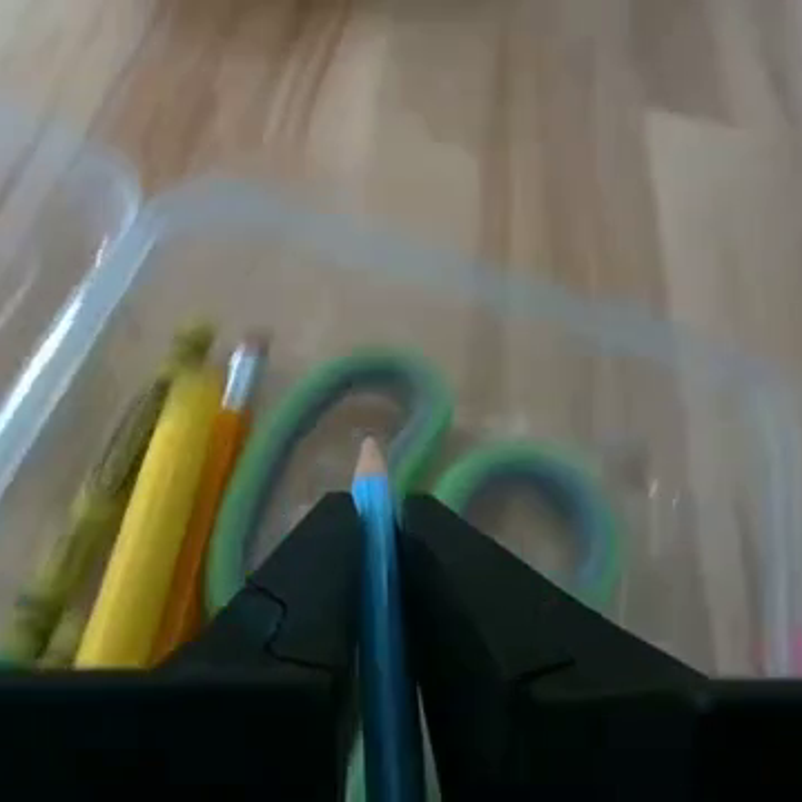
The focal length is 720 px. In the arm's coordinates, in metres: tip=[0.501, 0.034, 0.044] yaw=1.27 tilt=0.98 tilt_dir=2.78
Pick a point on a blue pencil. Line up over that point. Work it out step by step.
Blue pencil: pixel (370, 502)
Where the gripper would land: (354, 620)
Offset right in the picture: about -0.004 m
Offset up in the picture: about 0.000 m
Picture right, in the arm's axes = (cos(yaw), sin(yaw)) = (cos(1.27), sin(1.27)) = (0.296, 0.955)
Picture up, in the arm's axes = (-sin(yaw), cos(yaw)) = (-0.955, 0.296)
Move = offset right * picture right + offset up * picture up = -0.004 * (0.296, 0.955) + 0.000 * (-0.955, 0.296) = (-0.001, -0.004) m
Goal = tip + move = (0.501, 0.034) + (-0.001, -0.004) = (0.500, 0.030) m
Distance to move = sqrt((-0.001)^2 + (-0.004)^2) = 0.004 m
Lined up already (within 0.02 m)? 0.004 < 0.02, so yes
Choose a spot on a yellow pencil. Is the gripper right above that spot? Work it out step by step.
Yellow pencil: pixel (150, 555)
Where the gripper would land: (354, 620)
Offset right in the picture: about -0.039 m
Offset up in the picture: about 0.004 m
Picture right, in the arm's axes = (cos(yaw), sin(yaw)) = (cos(1.27), sin(1.27)) = (0.296, 0.955)
Picture up, in the arm's axes = (-sin(yaw), cos(yaw)) = (-0.955, 0.296)
Move = offset right * picture right + offset up * picture up = -0.039 * (0.296, 0.955) + 0.004 * (-0.955, 0.296) = (-0.015, -0.036) m
Goal = tip + move = (0.501, 0.034) + (-0.015, -0.036) = (0.486, -0.002) m
Distance to move = sqrt((-0.015)^2 + (-0.036)^2) = 0.039 m
Lined up (within 0.02 m)? 0.039 >= 0.02, so no
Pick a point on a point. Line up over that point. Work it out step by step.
Point: pixel (379, 591)
Where the gripper would land: (354, 620)
Offset right in the picture: about -0.004 m
Offset up in the picture: about -0.015 m, after correcting for the viewing angle (in raw pixels, the point is above the landing spot)
Picture right, in the arm's axes = (cos(yaw), sin(yaw)) = (cos(1.27), sin(1.27)) = (0.296, 0.955)
Picture up, in the arm's axes = (-sin(yaw), cos(yaw)) = (-0.955, 0.296)
Move = offset right * picture right + offset up * picture up = -0.004 * (0.296, 0.955) + (-0.015) * (-0.955, 0.296) = (0.013, -0.008) m
Goal = tip + move = (0.501, 0.034) + (0.013, -0.008) = (0.514, 0.026) m
Distance to move = sqrt(0.013^2 + (-0.008)^2) = 0.015 m
Lined up already (within 0.02 m)? 0.015 < 0.02, so yes
